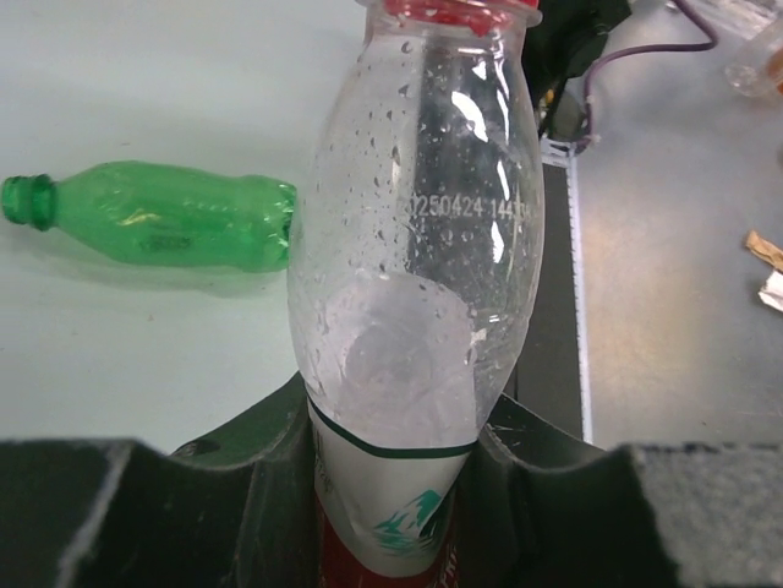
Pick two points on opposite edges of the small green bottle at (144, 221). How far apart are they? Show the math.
True size: about 6.0 cm
Edges: (139, 265), (151, 163)
Apparent size = sqrt((151 - 139)^2 + (265 - 163)^2) = 103 px
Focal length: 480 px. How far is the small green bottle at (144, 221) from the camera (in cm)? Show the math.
Depth = focal length * true size / apparent size = 480 * 6.0 / 103 = 28.0 cm
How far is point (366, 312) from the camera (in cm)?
7.7
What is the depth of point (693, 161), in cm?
51.9
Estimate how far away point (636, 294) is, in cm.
43.0
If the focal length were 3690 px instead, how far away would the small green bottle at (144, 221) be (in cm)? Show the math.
Depth = focal length * true size / apparent size = 3690 * 6.0 / 103 = 215.0 cm
